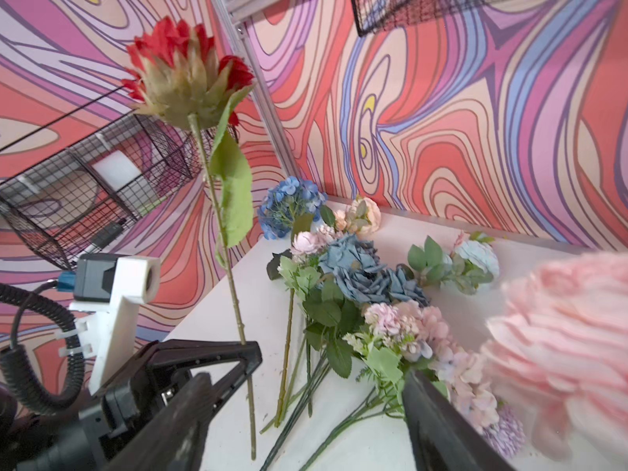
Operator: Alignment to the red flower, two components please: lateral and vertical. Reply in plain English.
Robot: Translate 7.2cm to the left and 10.0cm up.
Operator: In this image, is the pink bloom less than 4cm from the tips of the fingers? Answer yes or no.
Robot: No.
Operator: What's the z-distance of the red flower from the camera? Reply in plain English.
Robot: About 16.3cm.
